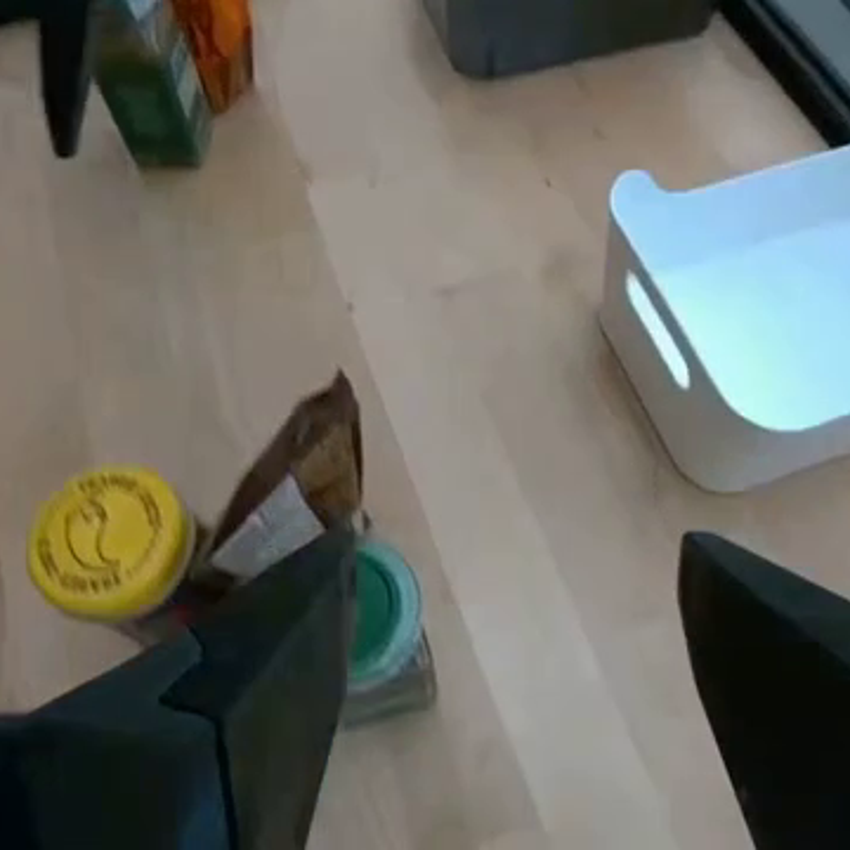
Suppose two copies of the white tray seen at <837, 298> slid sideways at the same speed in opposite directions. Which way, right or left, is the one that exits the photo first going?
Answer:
Right
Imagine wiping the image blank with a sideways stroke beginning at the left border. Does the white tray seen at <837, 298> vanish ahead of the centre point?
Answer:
No
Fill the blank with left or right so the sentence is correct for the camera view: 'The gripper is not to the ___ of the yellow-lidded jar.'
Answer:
Left
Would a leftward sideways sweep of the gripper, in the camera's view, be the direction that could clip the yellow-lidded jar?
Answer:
Yes
